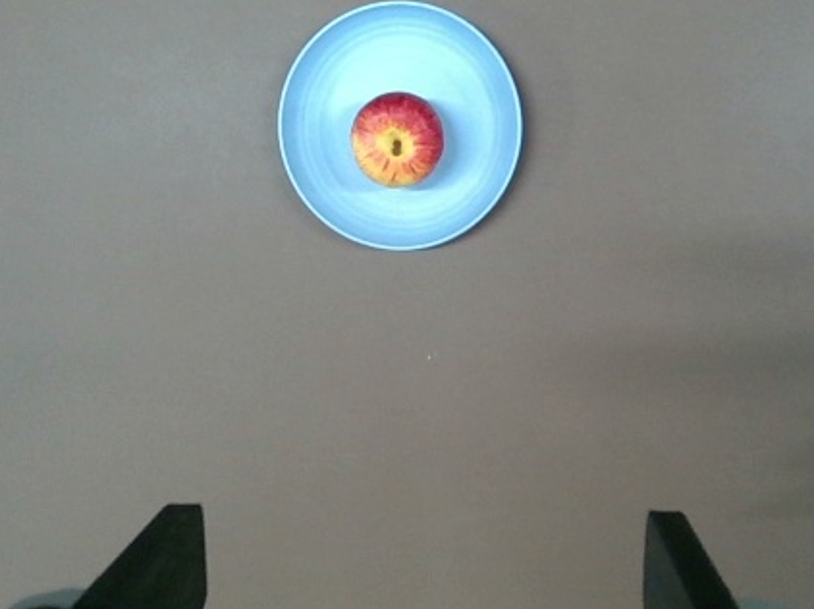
Not the pixel distance, the real one: how far is the blue plate located at (409, 47) from the apple located at (396, 130)? Give it in centimeters.
around 9 centimetres
Quick one: is the apple located at (396, 130) under 5 centimetres wide? Answer yes or no.
no
Do you know how wide the blue plate is? Give it in centimeters.
around 20 centimetres
